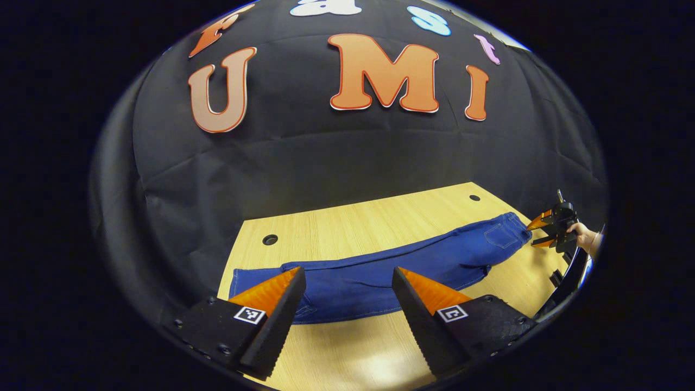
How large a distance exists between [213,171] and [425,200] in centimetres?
85.2

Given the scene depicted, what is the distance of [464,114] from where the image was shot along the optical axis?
50.4 cm

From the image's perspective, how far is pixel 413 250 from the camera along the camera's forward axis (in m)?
0.441

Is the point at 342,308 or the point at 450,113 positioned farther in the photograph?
the point at 450,113

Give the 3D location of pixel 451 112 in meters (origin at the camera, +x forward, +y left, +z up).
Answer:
(0.497, -0.398, 0.372)

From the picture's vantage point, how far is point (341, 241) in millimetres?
530

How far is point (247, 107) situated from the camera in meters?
0.377

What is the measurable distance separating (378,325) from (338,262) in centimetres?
21.8

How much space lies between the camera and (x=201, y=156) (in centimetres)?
42.9

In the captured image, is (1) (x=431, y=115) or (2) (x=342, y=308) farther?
(1) (x=431, y=115)

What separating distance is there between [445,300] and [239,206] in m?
0.718

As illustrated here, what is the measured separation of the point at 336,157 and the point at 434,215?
0.432 m

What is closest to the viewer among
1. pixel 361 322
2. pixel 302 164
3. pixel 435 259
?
pixel 361 322

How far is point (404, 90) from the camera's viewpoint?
1.395 feet

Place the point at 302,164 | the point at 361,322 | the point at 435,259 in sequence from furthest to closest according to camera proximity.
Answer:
the point at 302,164
the point at 435,259
the point at 361,322

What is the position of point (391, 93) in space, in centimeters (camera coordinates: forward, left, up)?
(42.6, -13.7, 36.6)

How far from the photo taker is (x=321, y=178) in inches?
23.80

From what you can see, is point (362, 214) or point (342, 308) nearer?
point (342, 308)

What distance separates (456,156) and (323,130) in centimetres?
58.7

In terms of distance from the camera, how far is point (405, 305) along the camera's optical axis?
0.104 metres

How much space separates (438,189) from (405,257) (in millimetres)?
513

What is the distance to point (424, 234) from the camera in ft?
1.689

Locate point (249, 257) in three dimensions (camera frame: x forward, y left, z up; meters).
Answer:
(0.467, 0.314, -0.216)
